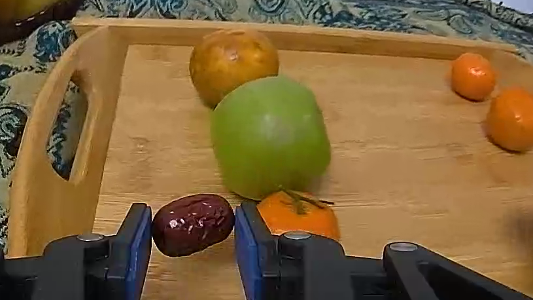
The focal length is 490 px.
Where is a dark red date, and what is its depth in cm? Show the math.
Location: (192, 223)
Edges: (183, 196), (202, 250)
Size in the image = sqrt((202 - 183)**2 + (250 - 196)**2) = 57 px
Real size ~ 1.8 cm
Distance = focal length * real size / size in the image = 490 * 1.8 / 57 = 15.5 cm
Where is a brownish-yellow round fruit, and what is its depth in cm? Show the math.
Location: (232, 65)
Edges: (191, 81), (269, 39)
Size in the image = sqrt((269 - 191)**2 + (81 - 39)**2) = 89 px
Real size ~ 5.2 cm
Distance = focal length * real size / size in the image = 490 * 5.2 / 89 = 28.6 cm
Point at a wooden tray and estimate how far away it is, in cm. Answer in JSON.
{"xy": [395, 181], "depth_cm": 25.6}
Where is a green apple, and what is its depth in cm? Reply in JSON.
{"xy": [269, 137], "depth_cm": 20.9}
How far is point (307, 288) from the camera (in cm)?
8.1
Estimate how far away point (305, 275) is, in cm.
8.6
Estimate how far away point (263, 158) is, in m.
0.208
